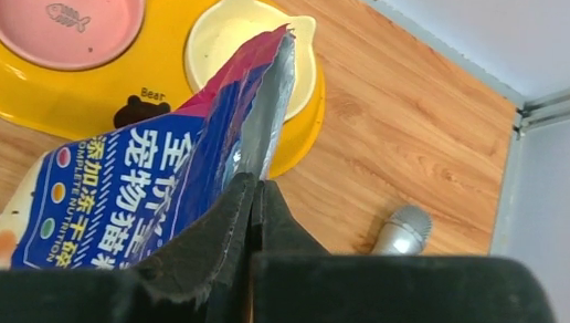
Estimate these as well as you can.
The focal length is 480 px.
Say how much deeper pixel [367, 6] sits than pixel [170, 149]. Answer in cm.
36.1

What's the camera depth reading for pixel [211, 290] (cm)?
6.8

How much is the distance from pixel [211, 290] to pixel [221, 58] (cm)?
40.7

Pixel [233, 24] to pixel [434, 42], how far (cm)?
30.1

dist pixel [367, 6] to pixel [170, 149] (cm)?
43.6

Distance to pixel [434, 42] exceeds distance to pixel [221, 58] by how much (cm)?
17.6

As seen in the photo, which lies farther from the camera: pixel [233, 24] or pixel [497, 262]?
pixel [233, 24]

